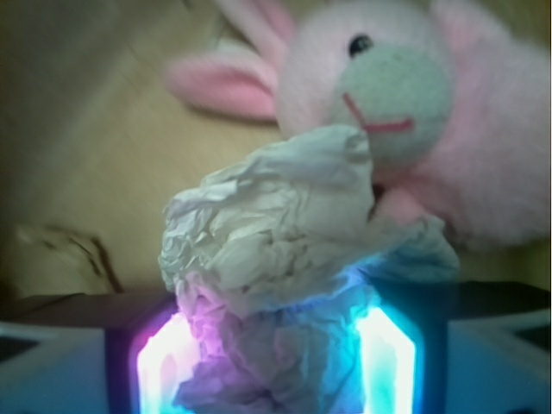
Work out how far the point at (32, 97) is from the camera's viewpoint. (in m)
Around 0.074 m.
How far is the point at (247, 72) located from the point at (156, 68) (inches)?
About 1.3 in, straight-line.
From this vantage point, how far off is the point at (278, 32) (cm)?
6.4 cm.
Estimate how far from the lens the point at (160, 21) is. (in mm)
That's 81 mm.
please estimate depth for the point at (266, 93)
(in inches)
Somewhere near 2.7 in.
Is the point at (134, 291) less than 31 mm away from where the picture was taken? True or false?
False.
